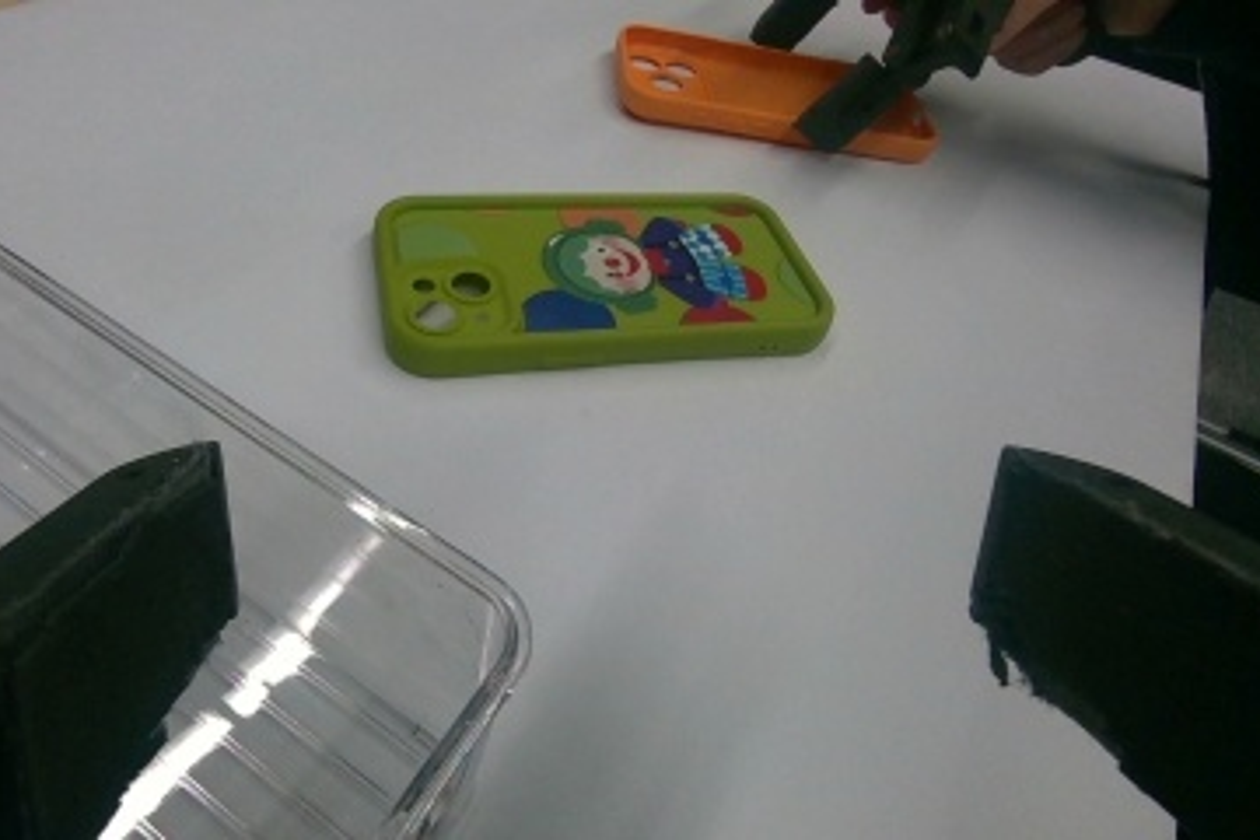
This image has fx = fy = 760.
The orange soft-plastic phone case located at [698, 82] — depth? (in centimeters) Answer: 37 cm
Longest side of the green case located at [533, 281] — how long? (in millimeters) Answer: 150 mm
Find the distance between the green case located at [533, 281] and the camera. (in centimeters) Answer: 25 cm
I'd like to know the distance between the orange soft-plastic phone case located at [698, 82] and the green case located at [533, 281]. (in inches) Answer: 7 in
